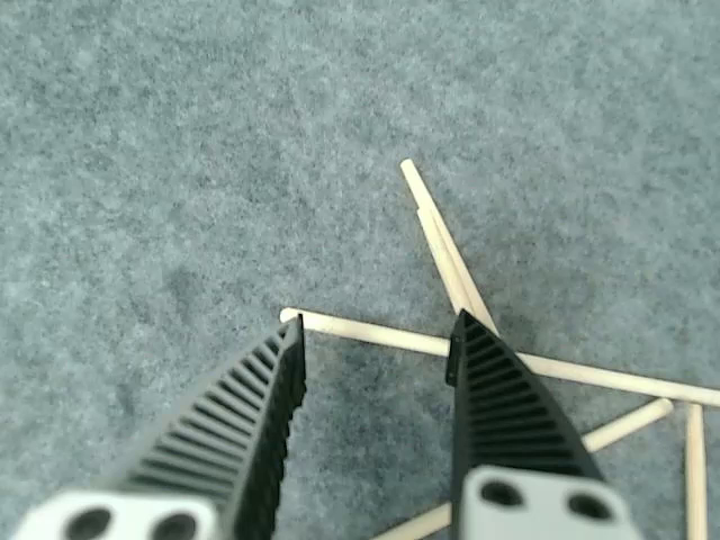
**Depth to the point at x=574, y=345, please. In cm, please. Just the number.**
17.8

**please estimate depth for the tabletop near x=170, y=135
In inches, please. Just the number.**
6.7

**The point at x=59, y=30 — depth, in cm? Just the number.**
17.3

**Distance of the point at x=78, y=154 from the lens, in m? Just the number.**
0.165

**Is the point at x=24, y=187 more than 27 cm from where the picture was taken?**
no

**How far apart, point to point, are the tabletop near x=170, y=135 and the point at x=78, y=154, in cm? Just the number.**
2.9

